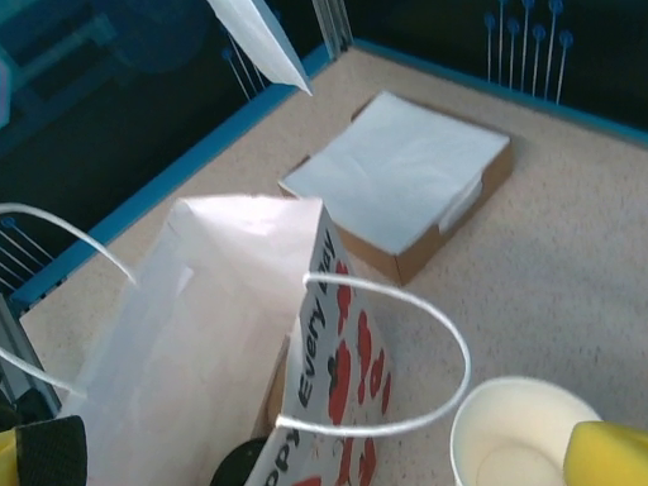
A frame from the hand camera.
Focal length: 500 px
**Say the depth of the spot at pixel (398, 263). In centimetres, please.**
53.3 cm.

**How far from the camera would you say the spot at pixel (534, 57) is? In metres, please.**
0.670 m.

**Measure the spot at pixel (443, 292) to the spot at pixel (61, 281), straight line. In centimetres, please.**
57.4 cm.

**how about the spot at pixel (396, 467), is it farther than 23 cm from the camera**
Yes.

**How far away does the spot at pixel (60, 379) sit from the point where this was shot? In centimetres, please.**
61.9 cm.

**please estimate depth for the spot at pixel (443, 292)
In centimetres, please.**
54.9 cm.

